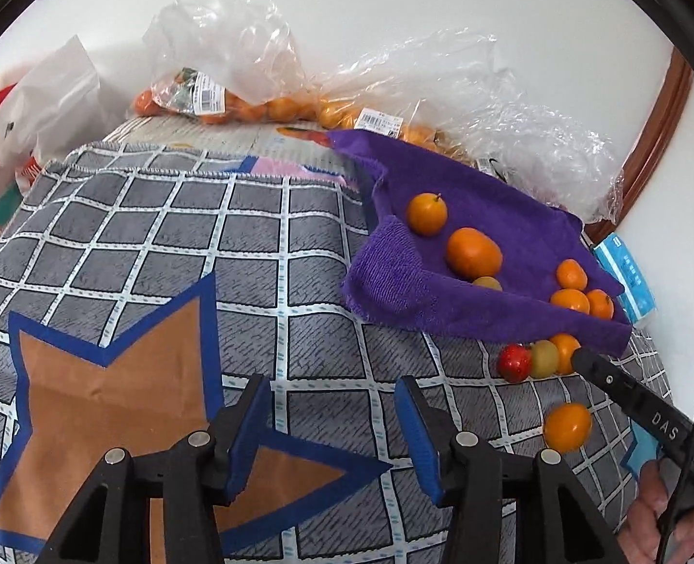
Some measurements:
The vector from the grey checked cloth at x=154, y=240 to the surface at x=538, y=95 has a length of 59.7 centimetres.
The distance between the camera and the grey checked cloth at x=154, y=240 comes out to 15.0 centimetres.
The distance from the surface at x=430, y=518 to the surface at x=258, y=404 is 8.6 centimetres.
